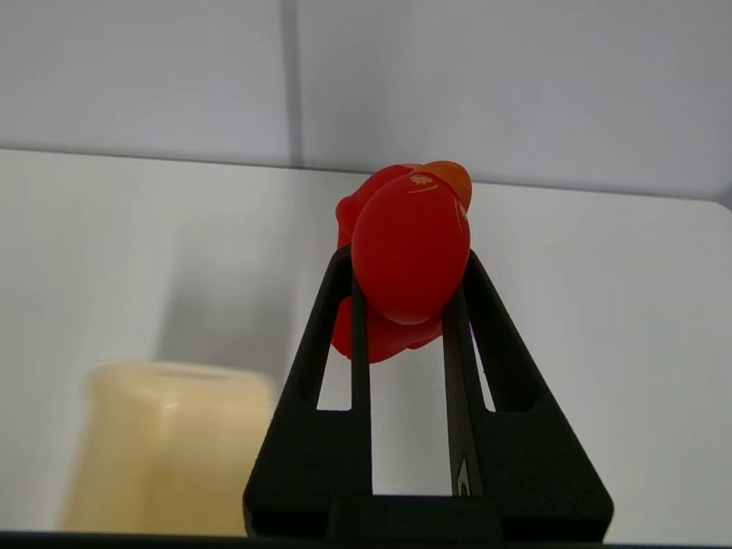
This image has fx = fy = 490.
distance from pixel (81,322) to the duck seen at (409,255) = 36 cm
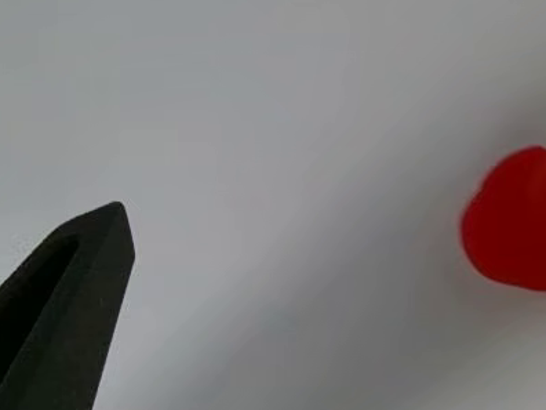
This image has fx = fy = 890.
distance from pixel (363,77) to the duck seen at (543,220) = 9 cm
